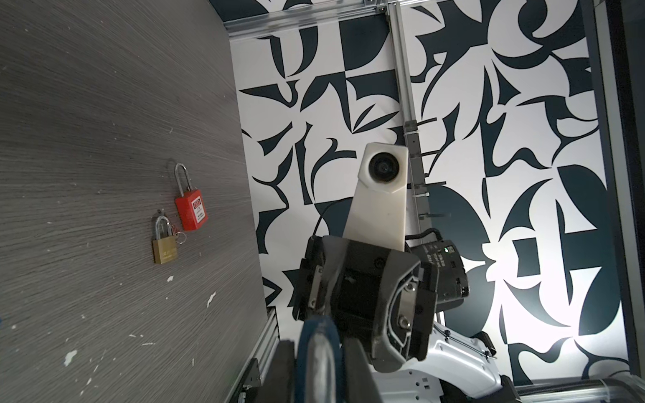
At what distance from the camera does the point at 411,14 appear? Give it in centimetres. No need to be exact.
76 centimetres
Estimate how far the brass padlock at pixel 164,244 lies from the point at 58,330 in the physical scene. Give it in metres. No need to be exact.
0.13 metres
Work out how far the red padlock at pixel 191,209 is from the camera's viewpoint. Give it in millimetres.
385 millimetres
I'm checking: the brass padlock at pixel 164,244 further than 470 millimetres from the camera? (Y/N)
N
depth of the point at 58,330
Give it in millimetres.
207 millimetres
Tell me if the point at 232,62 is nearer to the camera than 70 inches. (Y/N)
Y
